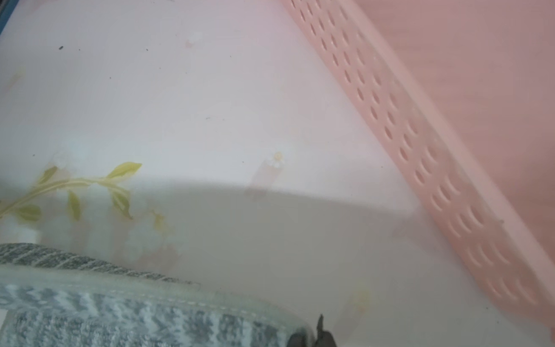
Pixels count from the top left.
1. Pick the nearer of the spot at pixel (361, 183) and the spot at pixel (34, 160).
spot at pixel (361, 183)
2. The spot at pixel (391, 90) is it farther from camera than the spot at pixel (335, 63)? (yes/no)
no
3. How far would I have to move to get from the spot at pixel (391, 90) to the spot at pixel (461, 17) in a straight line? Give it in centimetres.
13.1
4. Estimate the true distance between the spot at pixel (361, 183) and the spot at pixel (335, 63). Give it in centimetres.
7.3
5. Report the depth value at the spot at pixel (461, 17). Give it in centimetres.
19.3
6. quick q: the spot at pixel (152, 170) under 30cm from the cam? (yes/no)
yes
